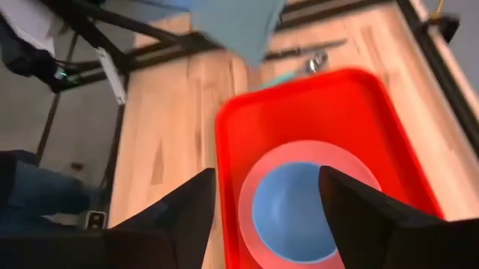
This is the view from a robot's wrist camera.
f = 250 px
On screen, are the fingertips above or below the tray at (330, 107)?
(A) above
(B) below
B
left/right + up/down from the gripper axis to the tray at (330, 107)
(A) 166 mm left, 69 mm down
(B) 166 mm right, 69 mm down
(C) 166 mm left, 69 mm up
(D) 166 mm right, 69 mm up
B
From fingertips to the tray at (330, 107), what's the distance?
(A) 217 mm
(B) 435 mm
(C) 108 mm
B
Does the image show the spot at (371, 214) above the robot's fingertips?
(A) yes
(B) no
B
